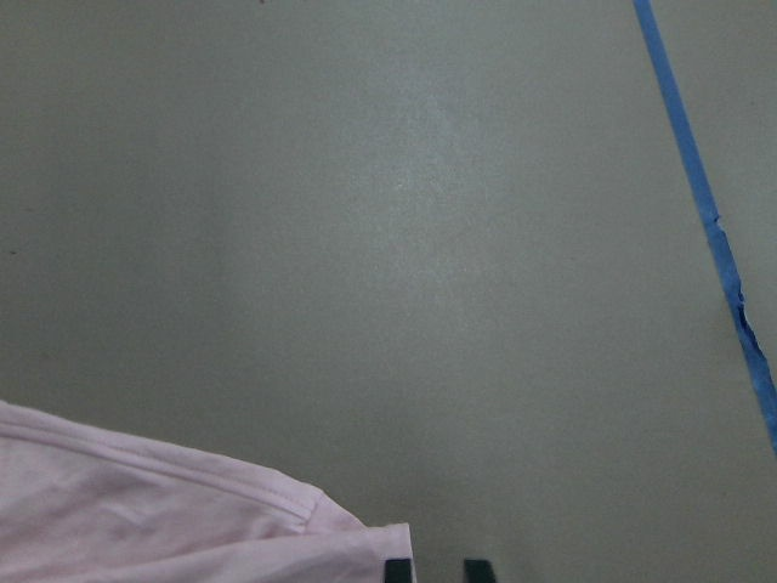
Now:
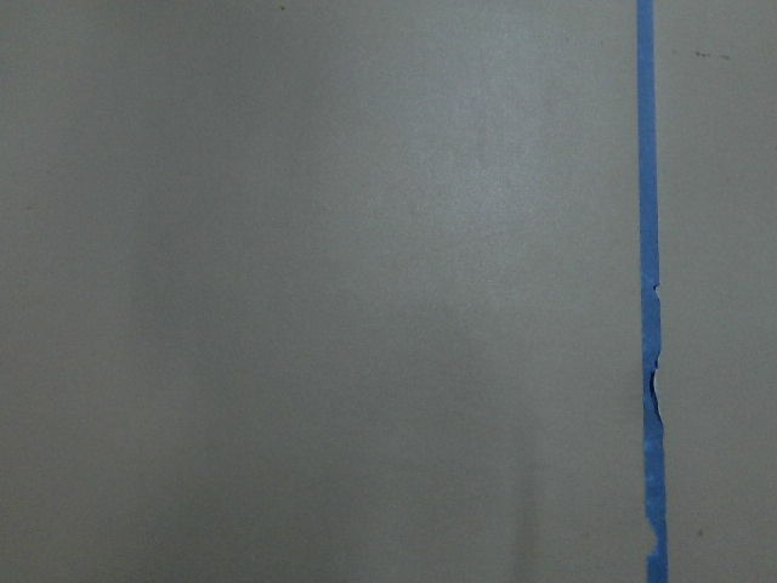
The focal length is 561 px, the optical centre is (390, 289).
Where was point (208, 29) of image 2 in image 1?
[186, 31]
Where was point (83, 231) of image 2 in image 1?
[84, 265]
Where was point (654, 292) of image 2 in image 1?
[717, 224]
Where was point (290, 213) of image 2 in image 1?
[319, 206]
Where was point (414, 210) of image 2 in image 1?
[451, 183]
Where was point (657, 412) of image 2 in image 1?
[756, 346]
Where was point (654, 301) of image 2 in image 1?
[720, 234]
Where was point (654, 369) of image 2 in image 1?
[741, 303]
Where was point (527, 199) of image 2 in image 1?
[565, 153]
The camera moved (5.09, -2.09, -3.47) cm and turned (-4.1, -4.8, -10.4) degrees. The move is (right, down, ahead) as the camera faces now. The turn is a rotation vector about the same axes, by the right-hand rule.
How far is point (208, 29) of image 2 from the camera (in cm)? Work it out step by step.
In image 1: (186, 31)
Lens distortion: small
Corrected for the turn = (186, 31) rotated by (4.1, 4.8, 10.4) degrees = (285, -42)
Disparity in x = 285 - 208 = 77 px
Pixels from centre = 285 - 390 = -105 px
Depth = (focal length * move right - pixels from centre * move ahead) / disparity = (561 * 5.09 - (-105) * (-3.47)) / 77 = (2855.49 - 364.35) / 77 = 2491.14 / 77 = 32.4 cm
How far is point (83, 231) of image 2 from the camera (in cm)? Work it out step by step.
In image 1: (84, 265)
Lens distortion: small
Corrected for the turn = (84, 265) rotated by (4.1, 4.8, 10.4) degrees = (152, 177)
Disparity in x = 152 - 83 = 69 px
Pixels from centre = 152 - 390 = -238 px
Depth = (focal length * move right - pixels from centre * move ahead) / disparity = (561 * 5.09 - (-238) * (-3.47)) / 69 = (2855.49 - 825.86) / 69 = 2029.63 / 69 = 29.4 cm
